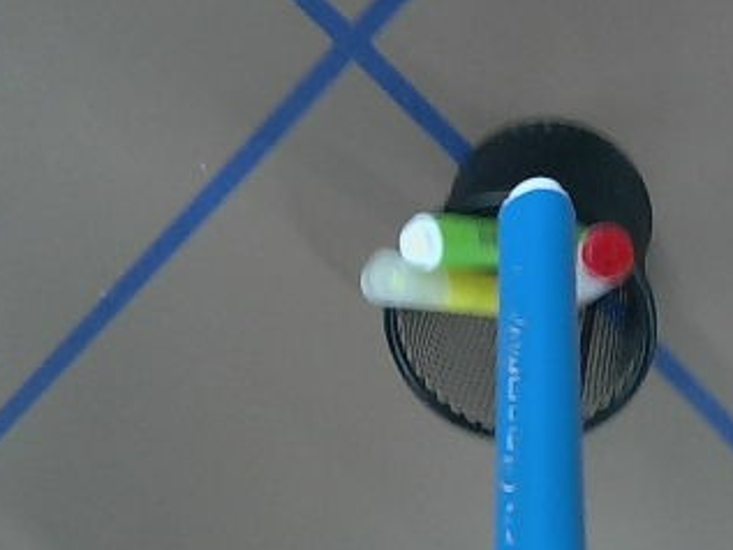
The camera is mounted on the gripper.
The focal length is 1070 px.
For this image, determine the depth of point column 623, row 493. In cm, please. 47
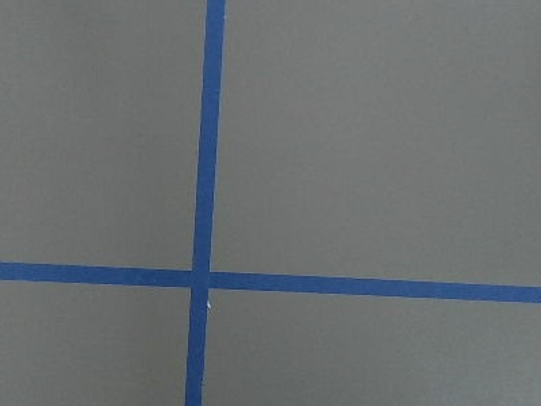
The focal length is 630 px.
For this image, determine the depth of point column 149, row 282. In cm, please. 37
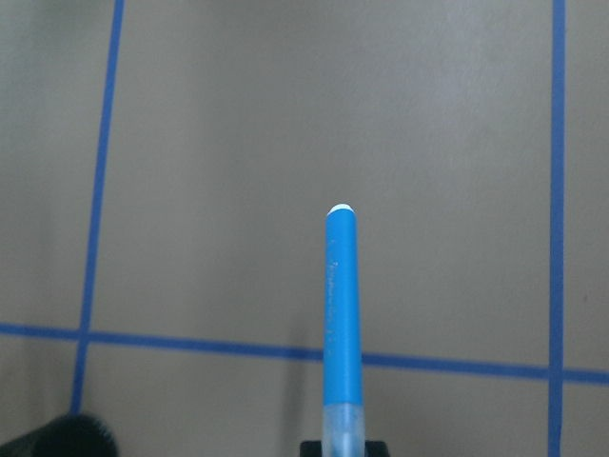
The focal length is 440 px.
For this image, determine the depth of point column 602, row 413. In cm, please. 33
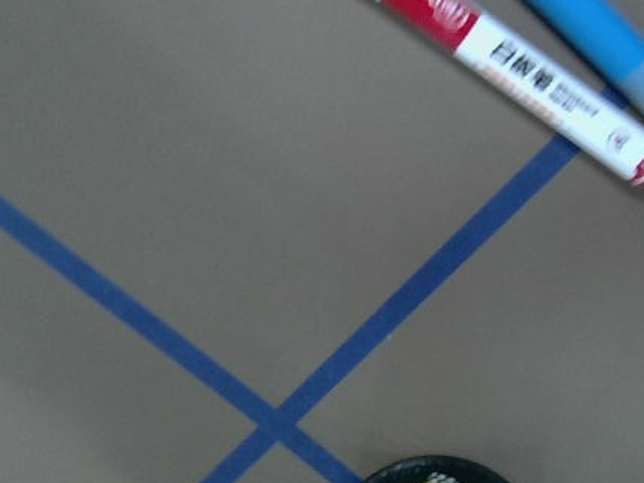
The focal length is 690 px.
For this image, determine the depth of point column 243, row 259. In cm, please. 25
